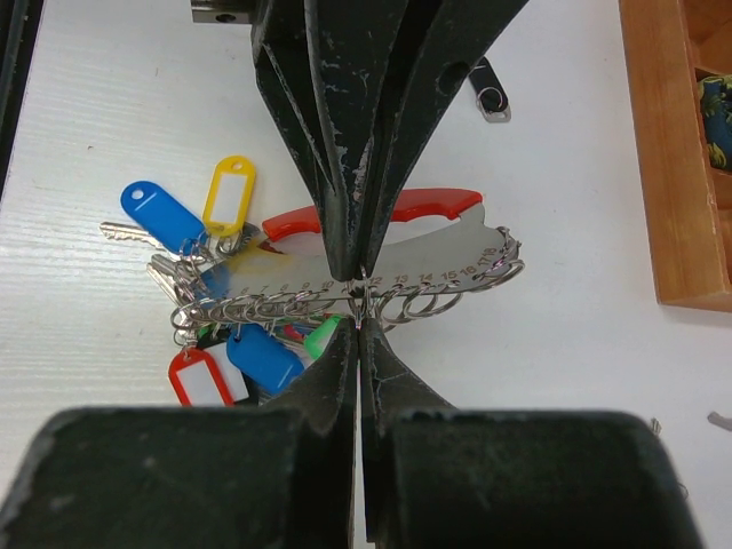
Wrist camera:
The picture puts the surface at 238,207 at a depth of 243 millimetres.
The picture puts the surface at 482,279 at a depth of 147 millimetres.
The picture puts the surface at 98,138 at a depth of 231 millimetres.
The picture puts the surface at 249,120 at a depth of 259 millimetres.
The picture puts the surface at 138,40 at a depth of 249 millimetres.
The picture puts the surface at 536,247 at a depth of 303 millimetres.
